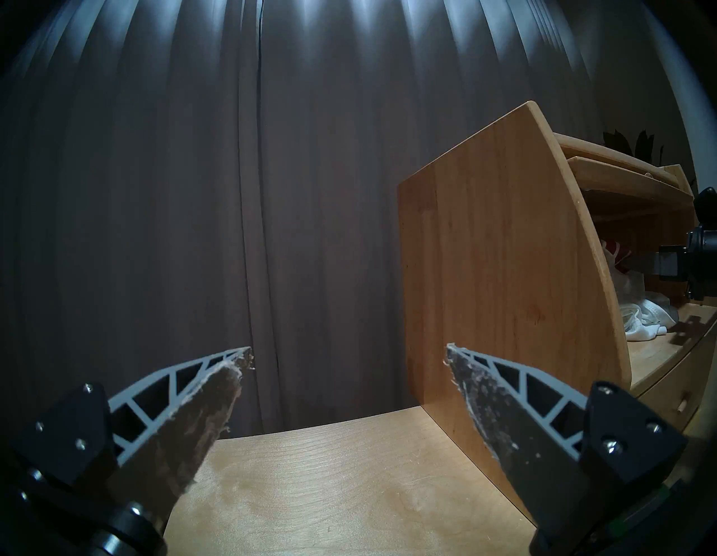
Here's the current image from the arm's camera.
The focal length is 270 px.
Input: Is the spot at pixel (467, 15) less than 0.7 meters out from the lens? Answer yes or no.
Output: No
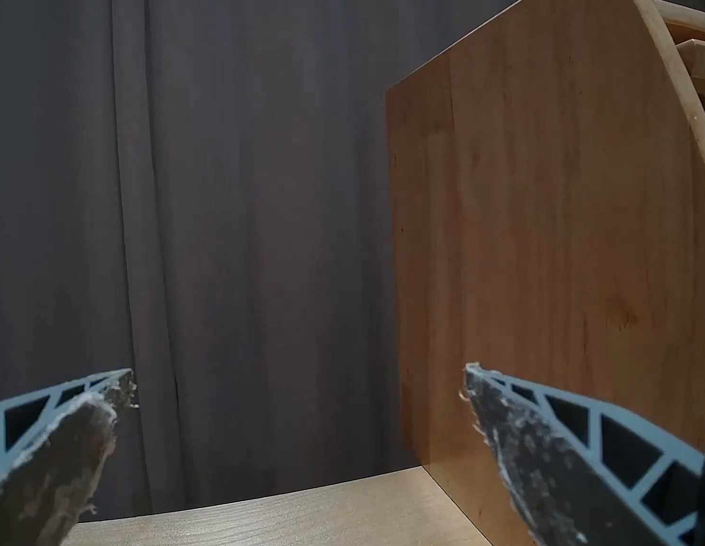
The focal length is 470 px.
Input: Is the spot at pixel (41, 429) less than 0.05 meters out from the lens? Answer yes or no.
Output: No
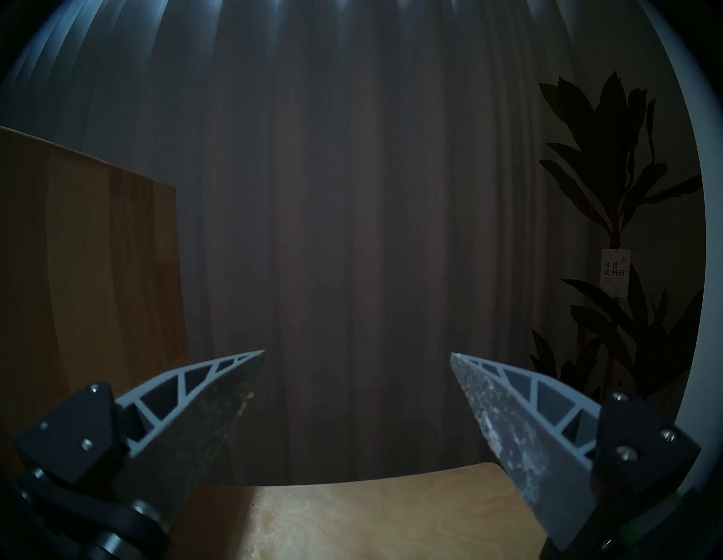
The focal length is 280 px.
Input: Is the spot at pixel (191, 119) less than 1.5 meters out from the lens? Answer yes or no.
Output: Yes
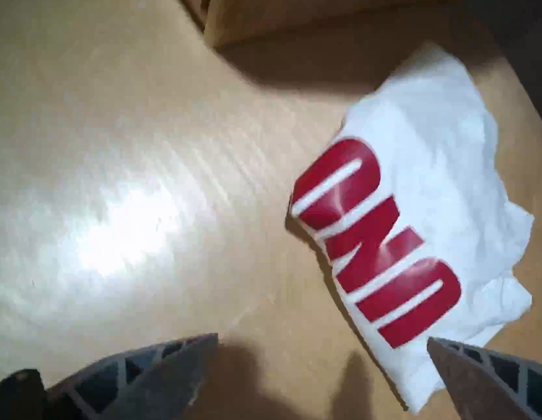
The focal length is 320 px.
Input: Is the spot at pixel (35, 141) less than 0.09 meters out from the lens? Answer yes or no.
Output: No
